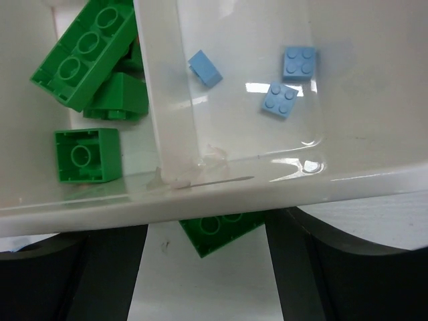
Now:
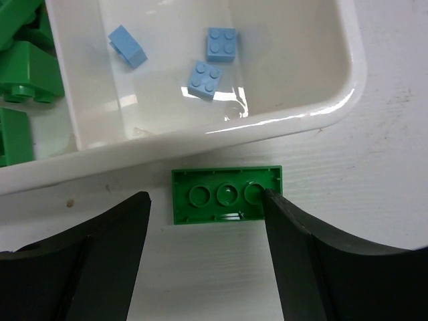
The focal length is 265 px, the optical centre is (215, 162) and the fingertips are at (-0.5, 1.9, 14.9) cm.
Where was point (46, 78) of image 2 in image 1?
[135, 102]
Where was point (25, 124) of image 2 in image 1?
[116, 139]
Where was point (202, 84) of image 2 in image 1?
[276, 105]
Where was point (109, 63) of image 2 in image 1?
[187, 84]
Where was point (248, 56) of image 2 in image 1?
[327, 73]
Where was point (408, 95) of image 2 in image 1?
out of view
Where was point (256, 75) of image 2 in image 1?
[335, 94]
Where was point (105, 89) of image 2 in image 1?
[183, 107]
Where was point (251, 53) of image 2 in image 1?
[330, 70]
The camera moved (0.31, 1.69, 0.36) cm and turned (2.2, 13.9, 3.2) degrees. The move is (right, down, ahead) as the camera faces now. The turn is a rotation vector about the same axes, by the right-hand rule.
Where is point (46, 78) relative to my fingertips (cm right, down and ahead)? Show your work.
In image 1: (135, 102)
Lens distortion: small
Corrected for the turn = (135, 102) rotated by (-2.2, -13.9, -3.2) degrees = (55, 113)
Parallax in y = 113 - 78 = 35 px
Pixels from centre = 113 - 162 = -49 px
Depth = (focal length * move down - pixels from centre * move ahead) / parallax = (265 * 1.69 - (-49) * 0.36) / 35 = (447.85 - (-17.64)) / 35 = 465.49 / 35 = 13.3 cm
Right of the camera = (x - centre x) * depth / focal length = (46 - 215) * 13.3 / 265 = -8.5 cm
Down from the camera = (y - centre y) * depth / focal length = (78 - 162) * 13.3 / 265 = -4.2 cm
From the fingertips = (right, down, depth) - fingertips = (-8.5, -4.2, 13.3) - (-0.5, 1.9, 14.9) = (-8.0, -6.1, -1.6) cm
Is that point where the fingertips would close? no
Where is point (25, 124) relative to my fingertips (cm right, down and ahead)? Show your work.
In image 1: (116, 139)
Lens distortion: small
Corrected for the turn = (116, 139) rotated by (-2.2, -13.9, -3.2) degrees = (33, 155)
Parallax in y = 155 - 124 = 31 px
Pixels from centre = 155 - 162 = -7 px
Depth = (focal length * move down - pixels from centre * move ahead) / parallax = (265 * 1.69 - (-7) * 0.36) / 31 = (447.85 - (-2.52)) / 31 = 450.37 / 31 = 14.5 cm
Right of the camera ~ -10.6 cm
Down from the camera ~ -2.1 cm
From the fingertips = (right, down, depth) - fingertips = (-10.6, -2.1, 14.5) - (-0.5, 1.9, 14.9) = (-10.1, -4.0, -0.4) cm
Is that point where the fingertips would close? no
